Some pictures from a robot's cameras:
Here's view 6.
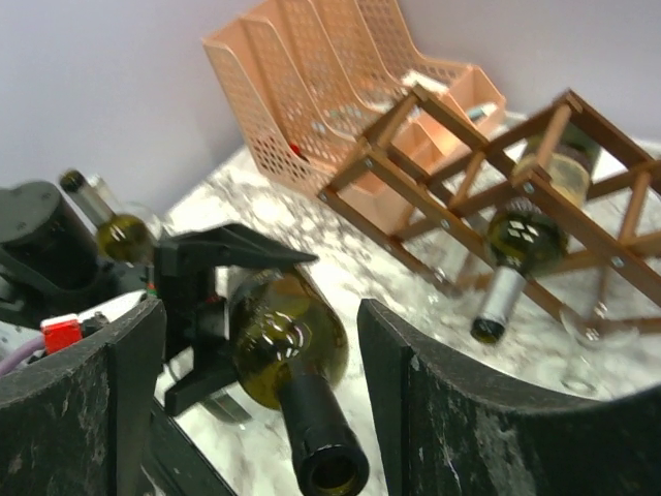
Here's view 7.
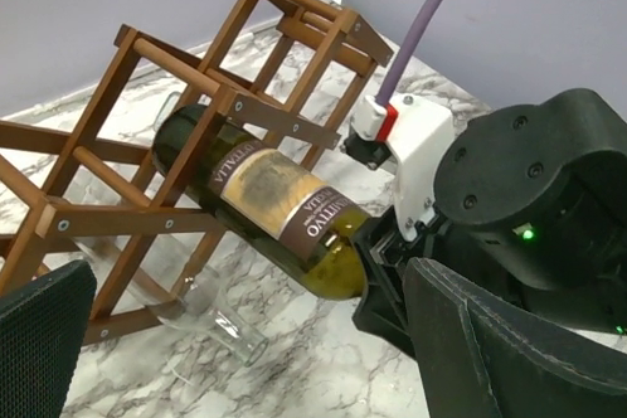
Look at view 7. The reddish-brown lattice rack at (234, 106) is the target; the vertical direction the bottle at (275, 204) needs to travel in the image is up.
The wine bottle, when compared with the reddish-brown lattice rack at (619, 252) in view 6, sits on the left.
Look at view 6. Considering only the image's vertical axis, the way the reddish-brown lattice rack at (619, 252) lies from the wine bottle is up.
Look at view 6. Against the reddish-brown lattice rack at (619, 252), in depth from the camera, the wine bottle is closer.
